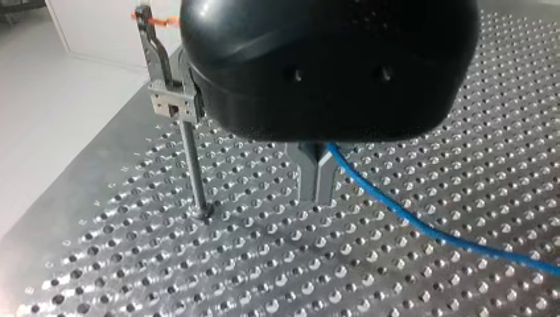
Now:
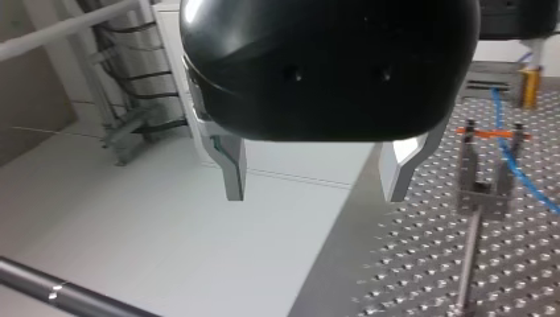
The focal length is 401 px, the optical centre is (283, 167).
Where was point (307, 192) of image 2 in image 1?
hidden
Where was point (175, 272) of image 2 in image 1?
[32, 174]
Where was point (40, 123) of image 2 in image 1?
out of view
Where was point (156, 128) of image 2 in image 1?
[11, 9]
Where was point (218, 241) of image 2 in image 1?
[83, 141]
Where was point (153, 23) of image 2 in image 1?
out of view
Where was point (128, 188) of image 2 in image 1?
out of view
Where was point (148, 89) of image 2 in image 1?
out of view
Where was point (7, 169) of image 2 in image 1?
out of view
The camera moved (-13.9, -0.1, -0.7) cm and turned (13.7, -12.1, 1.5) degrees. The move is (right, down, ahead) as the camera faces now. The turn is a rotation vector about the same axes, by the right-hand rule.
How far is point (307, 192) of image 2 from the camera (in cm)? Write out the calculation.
Same point in image 1: hidden, so can't triangulate
Estimated depth ≈ 165.9 cm
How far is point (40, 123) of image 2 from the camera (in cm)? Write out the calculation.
Same point in image 1: out of view, so can't triangulate
Estimated depth ≈ 244.4 cm
